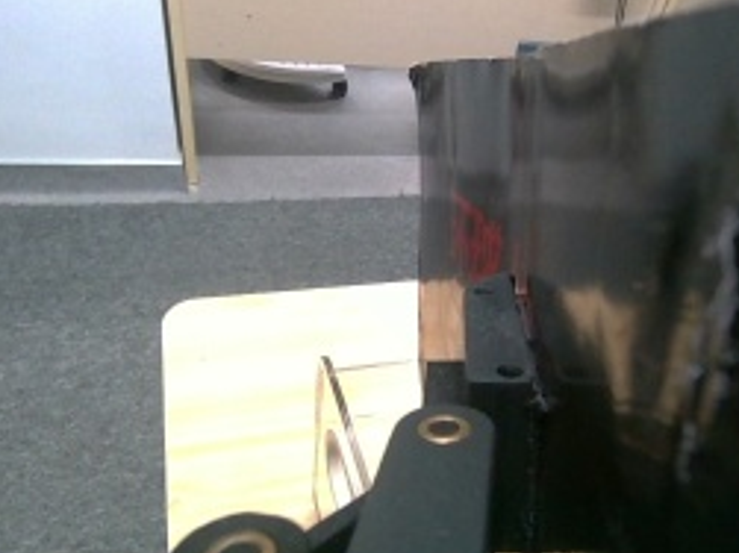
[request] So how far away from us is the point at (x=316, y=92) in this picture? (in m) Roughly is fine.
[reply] 2.11 meters.
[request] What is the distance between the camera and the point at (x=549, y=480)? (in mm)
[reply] 80 millimeters.
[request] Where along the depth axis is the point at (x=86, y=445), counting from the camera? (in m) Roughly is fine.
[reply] 1.11 meters.
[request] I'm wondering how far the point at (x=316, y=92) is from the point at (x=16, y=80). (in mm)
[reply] 890 millimeters.
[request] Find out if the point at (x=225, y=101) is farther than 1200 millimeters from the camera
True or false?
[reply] True.
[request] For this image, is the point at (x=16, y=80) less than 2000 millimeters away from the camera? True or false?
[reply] True.
